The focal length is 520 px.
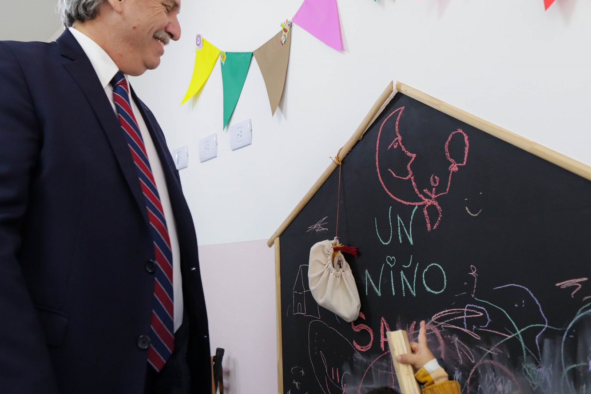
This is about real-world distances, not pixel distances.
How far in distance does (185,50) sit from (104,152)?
5.96 feet

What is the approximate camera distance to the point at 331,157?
5.43 feet

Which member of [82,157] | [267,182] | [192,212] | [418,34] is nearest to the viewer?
[82,157]

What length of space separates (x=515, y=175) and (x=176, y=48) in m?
1.98

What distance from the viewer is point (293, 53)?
1.82 metres

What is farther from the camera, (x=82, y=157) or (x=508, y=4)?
(x=508, y=4)

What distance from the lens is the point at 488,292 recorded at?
3.93ft

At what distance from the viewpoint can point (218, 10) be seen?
229 cm

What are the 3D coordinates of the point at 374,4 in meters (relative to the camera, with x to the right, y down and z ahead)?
(0.23, -0.57, 1.53)

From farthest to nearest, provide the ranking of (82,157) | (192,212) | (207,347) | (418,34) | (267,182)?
1. (192,212)
2. (267,182)
3. (418,34)
4. (207,347)
5. (82,157)

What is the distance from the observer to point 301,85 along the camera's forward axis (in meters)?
1.79

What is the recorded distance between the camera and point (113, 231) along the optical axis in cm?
85

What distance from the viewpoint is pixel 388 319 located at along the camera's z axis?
1.40 meters

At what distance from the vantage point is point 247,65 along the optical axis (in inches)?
80.3

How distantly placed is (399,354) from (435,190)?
409 mm

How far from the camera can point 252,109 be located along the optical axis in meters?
2.02

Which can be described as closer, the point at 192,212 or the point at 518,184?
the point at 518,184

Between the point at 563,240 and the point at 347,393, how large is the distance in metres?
0.74

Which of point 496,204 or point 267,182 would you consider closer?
point 496,204

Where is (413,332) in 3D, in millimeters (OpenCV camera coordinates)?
(300, 346, 1339)

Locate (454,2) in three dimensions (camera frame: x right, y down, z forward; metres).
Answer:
(0.40, -0.49, 1.32)

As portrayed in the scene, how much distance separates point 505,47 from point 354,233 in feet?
2.08

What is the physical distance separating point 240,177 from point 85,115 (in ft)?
3.99
